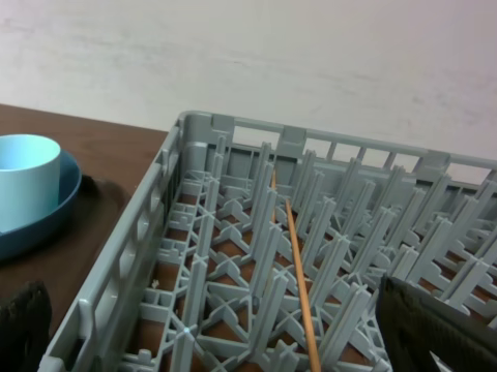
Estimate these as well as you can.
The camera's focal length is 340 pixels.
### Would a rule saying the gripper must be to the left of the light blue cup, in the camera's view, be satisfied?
no

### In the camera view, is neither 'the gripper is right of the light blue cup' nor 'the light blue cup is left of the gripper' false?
yes

